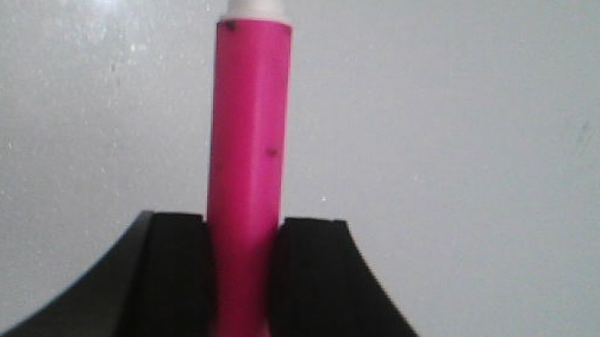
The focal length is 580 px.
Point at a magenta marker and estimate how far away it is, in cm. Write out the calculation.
Position in the image: (251, 68)
Edge pixels: (207, 215), (278, 219)
Size in the image = √((278 − 207)² + (219 − 215)²) = 71 px
Actual size ≈ 1.4 cm
Distance = focal length × actual size ÷ size in the image = 580 × 1.4 ÷ 71 = 11.4 cm
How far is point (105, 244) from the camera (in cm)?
21.0
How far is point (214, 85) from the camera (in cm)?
11.2
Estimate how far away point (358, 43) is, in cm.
23.2
